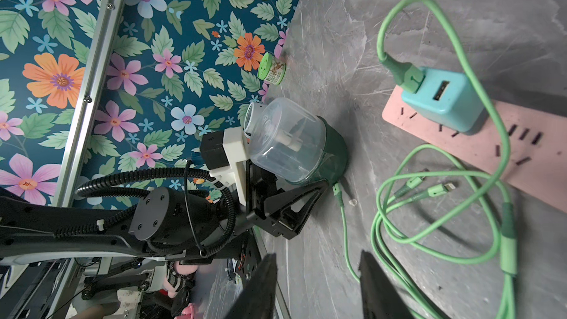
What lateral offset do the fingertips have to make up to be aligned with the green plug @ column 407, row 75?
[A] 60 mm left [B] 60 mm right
[B]
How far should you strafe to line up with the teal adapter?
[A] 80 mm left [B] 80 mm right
[B]
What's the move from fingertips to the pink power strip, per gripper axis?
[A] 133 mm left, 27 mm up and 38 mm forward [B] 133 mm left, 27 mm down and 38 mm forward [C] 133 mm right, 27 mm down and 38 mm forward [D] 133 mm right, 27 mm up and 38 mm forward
[D]
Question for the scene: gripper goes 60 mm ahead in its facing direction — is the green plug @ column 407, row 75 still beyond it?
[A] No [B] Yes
[B]
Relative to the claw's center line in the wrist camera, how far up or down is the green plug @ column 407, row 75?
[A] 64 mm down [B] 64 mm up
[B]
